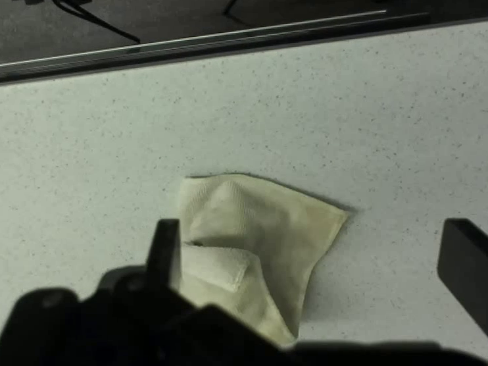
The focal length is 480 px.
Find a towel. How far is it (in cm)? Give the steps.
Position in the image: (271, 231)
Endpoints: (179, 219), (309, 276)
Size in the image = sqrt((309 - 179)^2 + (276 - 219)^2) = 142 px
Physical size: about 12.9 cm
Distance from the camera = focal length * physical size / size in the image = 480 * 12.9 / 142 = 43.6 cm
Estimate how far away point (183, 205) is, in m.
0.43
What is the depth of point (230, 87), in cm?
38.9
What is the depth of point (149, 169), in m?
0.43
